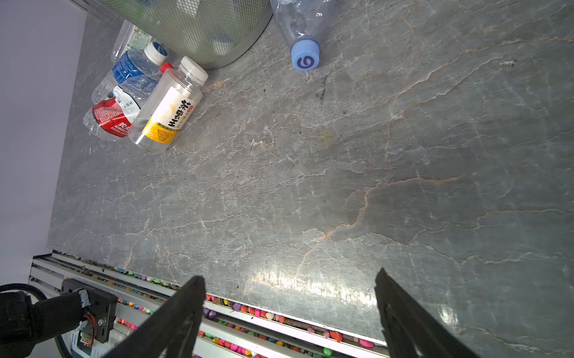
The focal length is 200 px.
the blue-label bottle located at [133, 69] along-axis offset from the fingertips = 32.3 centimeters
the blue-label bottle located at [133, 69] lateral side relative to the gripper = Left
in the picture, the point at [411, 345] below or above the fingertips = Below
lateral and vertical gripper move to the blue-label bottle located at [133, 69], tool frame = Left: 26.4 centimeters / up: 8.0 centimeters
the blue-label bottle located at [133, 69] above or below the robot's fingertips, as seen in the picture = Above
